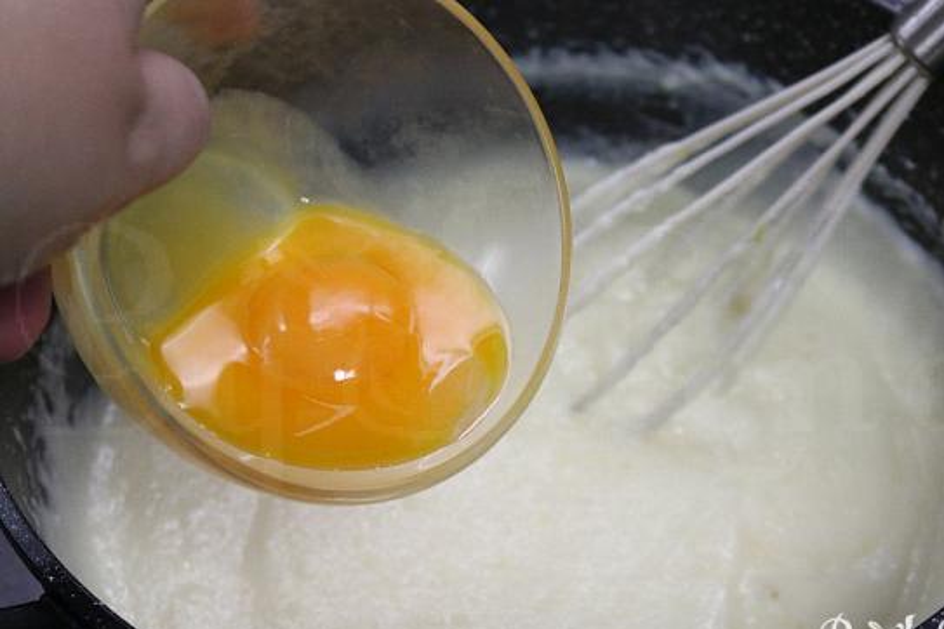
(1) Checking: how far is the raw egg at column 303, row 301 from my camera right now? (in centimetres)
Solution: 41.4 cm
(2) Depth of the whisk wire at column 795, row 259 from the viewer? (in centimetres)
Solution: 52.2 cm
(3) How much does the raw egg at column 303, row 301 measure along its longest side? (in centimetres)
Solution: 8.2 cm
